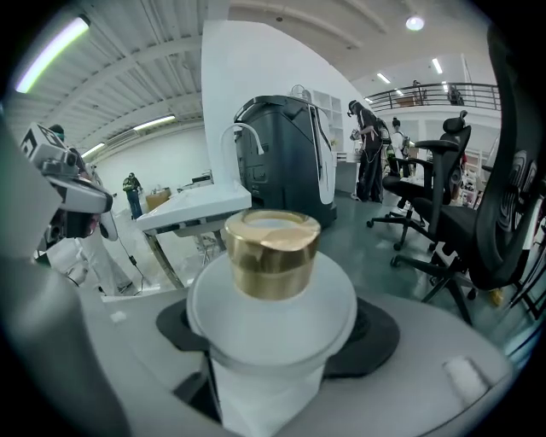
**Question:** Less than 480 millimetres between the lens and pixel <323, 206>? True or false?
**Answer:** false

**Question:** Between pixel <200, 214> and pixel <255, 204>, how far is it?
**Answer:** 630 millimetres

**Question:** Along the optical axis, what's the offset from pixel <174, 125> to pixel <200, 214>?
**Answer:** -2344 millimetres

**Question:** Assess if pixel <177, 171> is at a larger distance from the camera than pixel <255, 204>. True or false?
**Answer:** true

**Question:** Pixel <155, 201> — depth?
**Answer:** 2892 millimetres

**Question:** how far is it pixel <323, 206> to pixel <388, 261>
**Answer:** 631 millimetres

